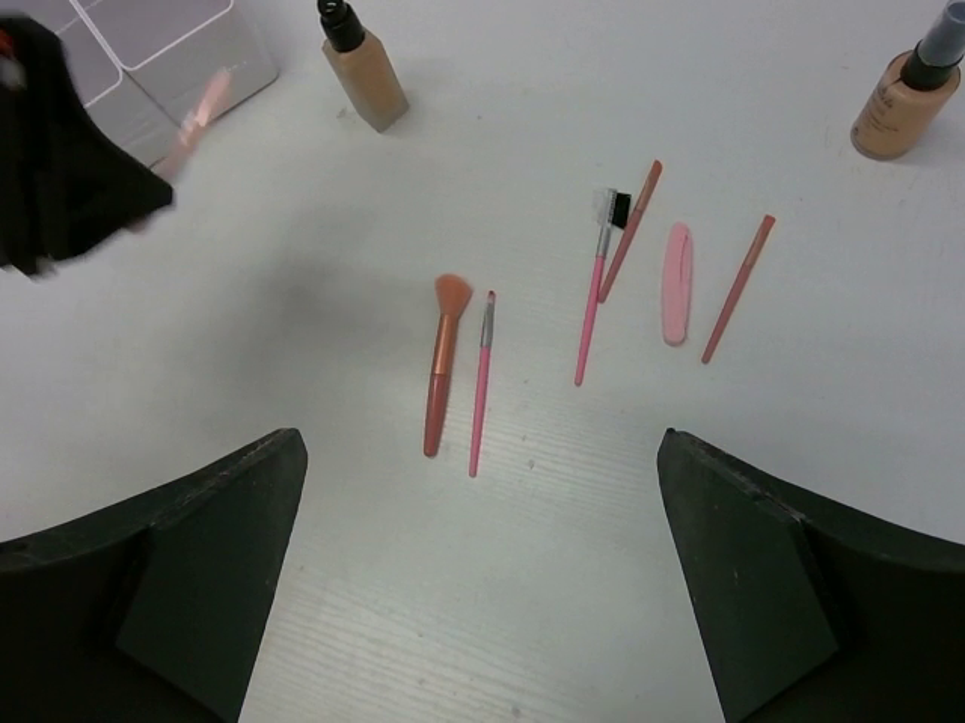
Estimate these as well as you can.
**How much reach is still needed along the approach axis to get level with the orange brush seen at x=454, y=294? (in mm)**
201 mm or so.

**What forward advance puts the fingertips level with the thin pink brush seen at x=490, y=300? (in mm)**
199 mm more.

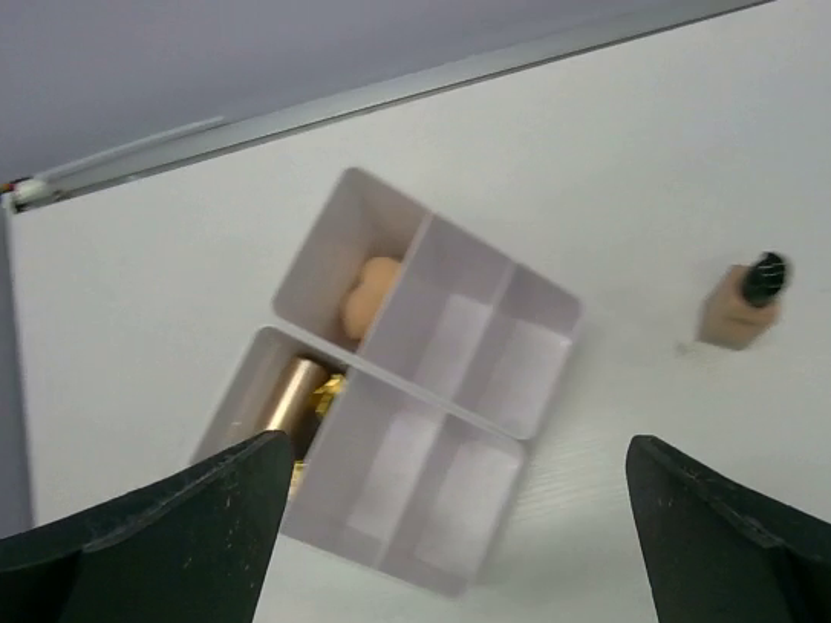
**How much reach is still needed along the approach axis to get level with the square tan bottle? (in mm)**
179 mm or so.

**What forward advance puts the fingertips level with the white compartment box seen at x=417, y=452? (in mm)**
136 mm more.

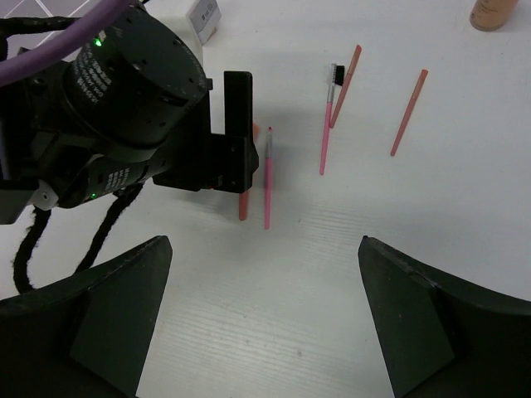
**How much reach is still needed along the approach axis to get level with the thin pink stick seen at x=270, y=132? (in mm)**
223 mm or so.

